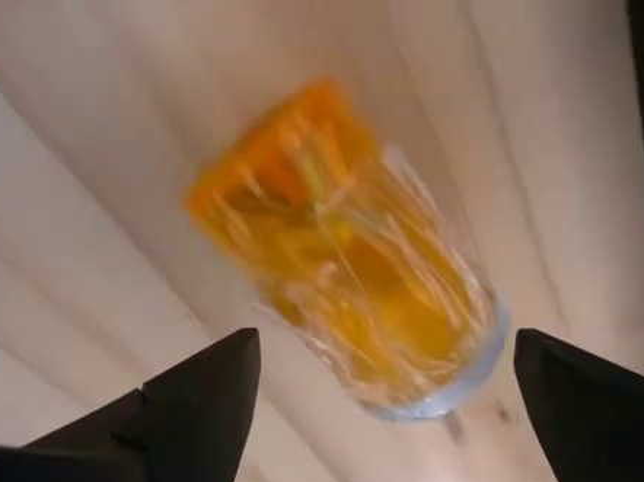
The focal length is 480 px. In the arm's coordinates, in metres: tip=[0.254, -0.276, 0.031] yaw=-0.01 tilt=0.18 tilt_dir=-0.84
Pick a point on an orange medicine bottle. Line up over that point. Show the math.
Orange medicine bottle: pixel (351, 296)
Spot straight below the gripper: (383, 316)
Offset right in the picture ≈ -0.008 m
Offset up in the picture ≈ 0.005 m
Picture right, in the arm's axes = (cos(yaw), sin(yaw)) = (cos(-0.01), sin(-0.01)) = (1.000, -0.010)
Picture up, in the arm's axes = (-sin(yaw), cos(yaw)) = (0.010, 1.000)
Move = offset right × picture right + offset up × picture up = -0.008 × (1.000, -0.010) + 0.005 × (0.010, 1.000) = (-0.008, 0.005) m
Goal = tip + move = (0.254, -0.276) + (-0.008, 0.005) = (0.246, -0.271) m
Length of the move = √((-0.008)² + 0.005²) = 0.009 m
Lined up before the move (within 0.02 m)? 0.009 < 0.02, so yes
